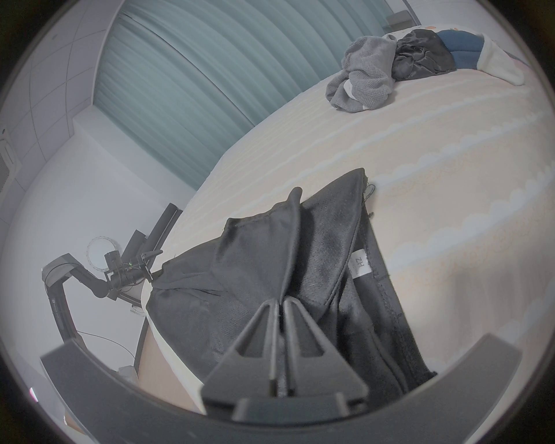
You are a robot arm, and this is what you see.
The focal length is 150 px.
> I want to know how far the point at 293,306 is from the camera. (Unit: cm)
It's about 7.7 cm away.
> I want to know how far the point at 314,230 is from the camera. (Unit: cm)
It's about 12.1 cm away.
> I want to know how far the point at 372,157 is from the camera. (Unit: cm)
It's about 14.9 cm away.
